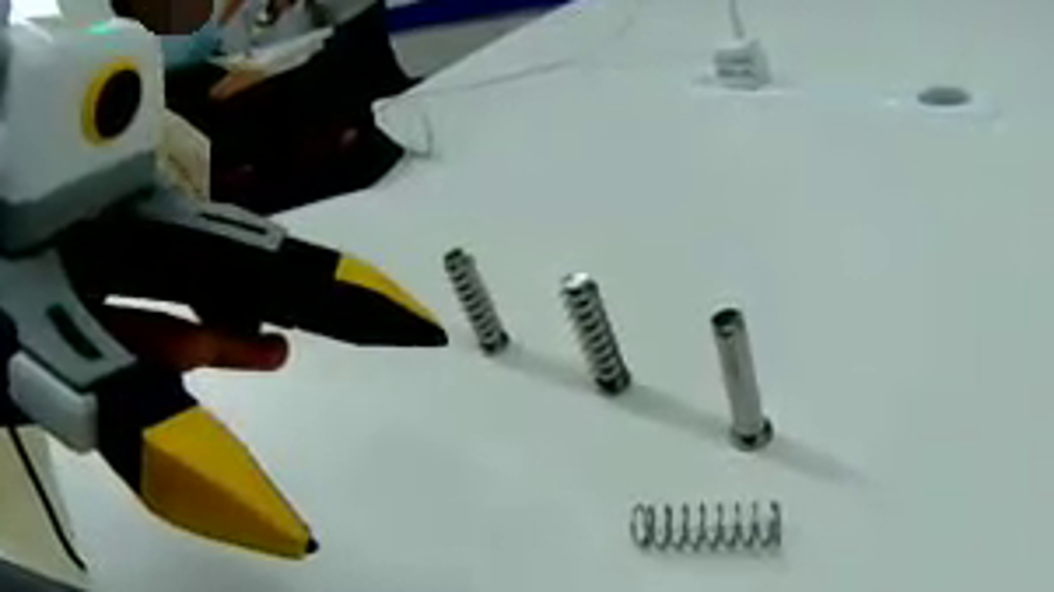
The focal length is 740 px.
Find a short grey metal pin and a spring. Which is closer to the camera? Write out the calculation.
Short grey metal pin: at (747, 425), depth ~ 27.2 cm
Spring: at (747, 523), depth ~ 24.6 cm
Depths: 24.6 < 27.2
Answer: spring
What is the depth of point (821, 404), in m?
0.282
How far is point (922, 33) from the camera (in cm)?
58.1
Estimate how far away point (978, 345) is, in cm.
27.8
